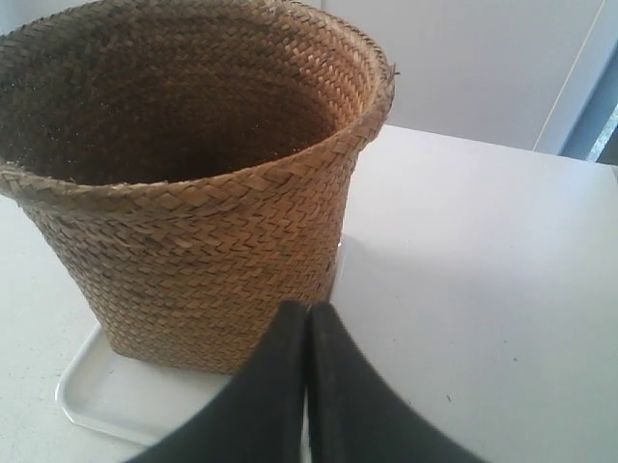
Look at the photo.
Question: ok so the spot at (458,280) and the spot at (389,176), which one is further away from the camera in this shot
Answer: The spot at (389,176)

Question: Where along the depth axis is the spot at (593,29), counting from the camera, in centimetres?
Answer: 80.6 centimetres

Question: Is the spot at (512,24) at less than 200 centimetres from the camera?
Answer: Yep

Question: how far away is the spot at (497,74) from the camera in this shot
In centimetres, please.
Answer: 89.7 centimetres

Question: What's the 3D distance the spot at (389,176) to the spot at (593,29), in centimetres?
Answer: 49.3 centimetres

Question: Is the gap between the camera and the spot at (114,384) smaller than 56 centimetres?
Answer: Yep

Question: Less than 20 centimetres from the camera: is that where the spot at (55,16) is?
Answer: Nope

